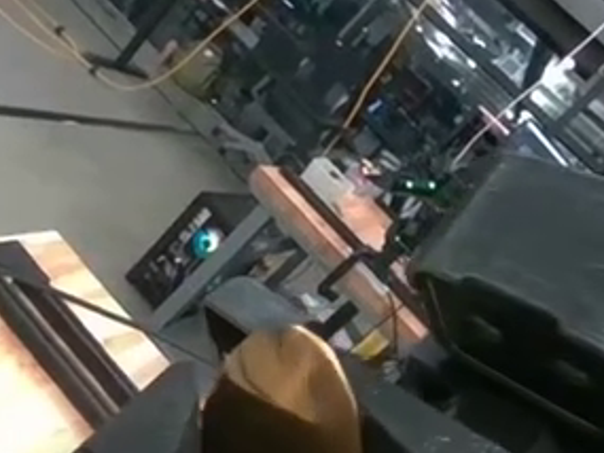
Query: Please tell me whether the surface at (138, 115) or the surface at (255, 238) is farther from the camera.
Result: The surface at (138, 115)
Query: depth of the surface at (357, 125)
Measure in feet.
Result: ~14.9 feet
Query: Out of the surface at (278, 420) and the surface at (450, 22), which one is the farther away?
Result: The surface at (450, 22)
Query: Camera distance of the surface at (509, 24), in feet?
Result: ~14.5 feet
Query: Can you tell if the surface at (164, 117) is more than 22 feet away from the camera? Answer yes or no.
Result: No
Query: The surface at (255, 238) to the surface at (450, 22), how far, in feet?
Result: ~9.6 feet
